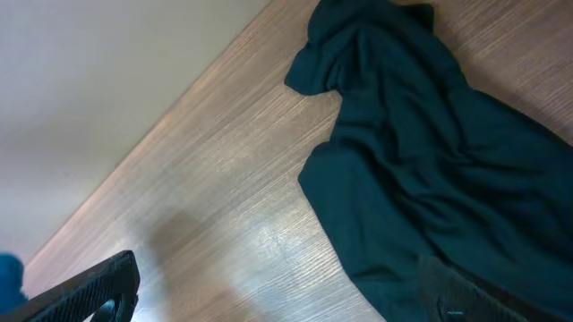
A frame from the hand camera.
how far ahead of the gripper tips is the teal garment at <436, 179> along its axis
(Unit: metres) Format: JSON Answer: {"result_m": 0.176}
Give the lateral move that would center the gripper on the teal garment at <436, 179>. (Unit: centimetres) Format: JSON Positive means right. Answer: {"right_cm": 14.7}
